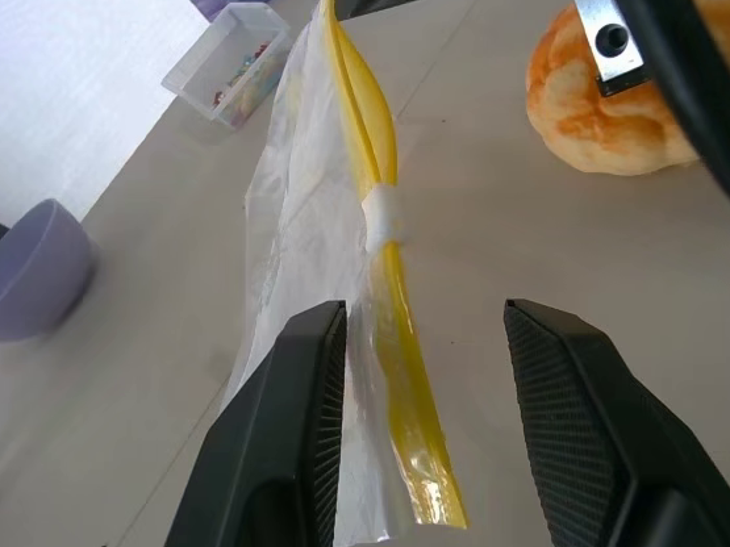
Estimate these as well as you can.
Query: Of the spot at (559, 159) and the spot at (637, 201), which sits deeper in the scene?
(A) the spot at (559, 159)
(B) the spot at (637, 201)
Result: (A)
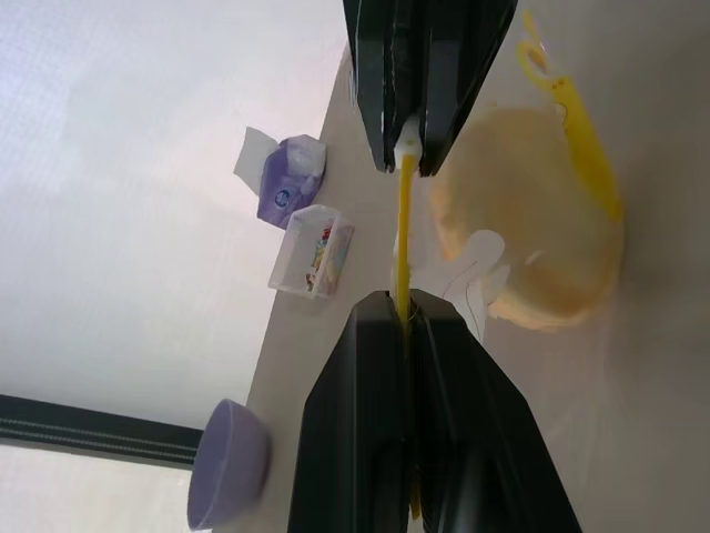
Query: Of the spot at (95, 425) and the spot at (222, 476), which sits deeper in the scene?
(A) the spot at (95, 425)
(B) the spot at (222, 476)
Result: (A)
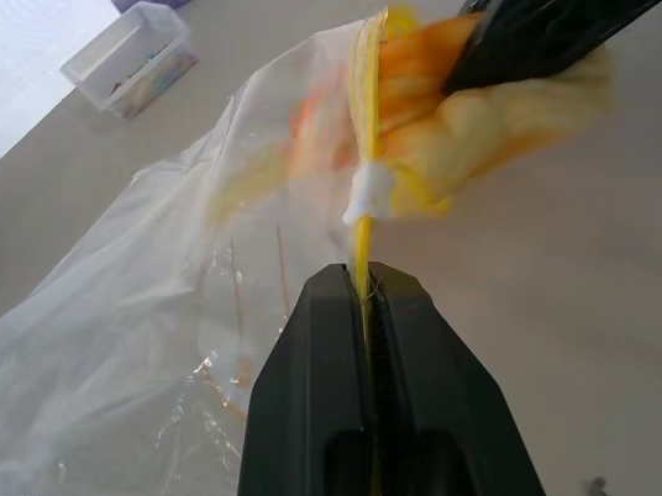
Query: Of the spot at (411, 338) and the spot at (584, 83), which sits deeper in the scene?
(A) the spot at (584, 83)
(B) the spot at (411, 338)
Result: (A)
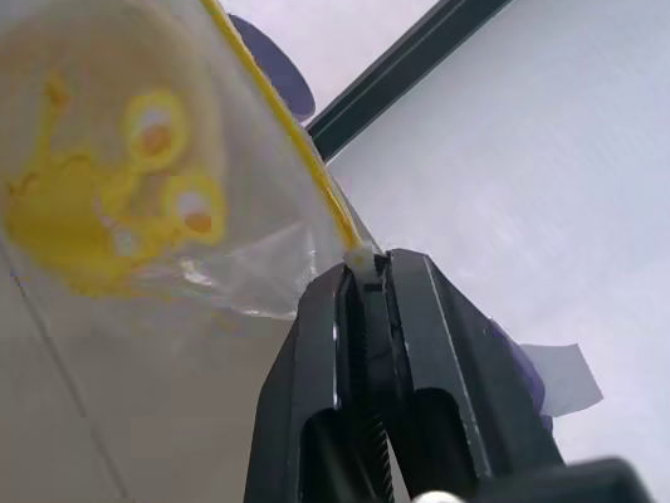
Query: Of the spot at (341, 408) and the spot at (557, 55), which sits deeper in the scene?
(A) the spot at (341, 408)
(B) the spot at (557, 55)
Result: (B)
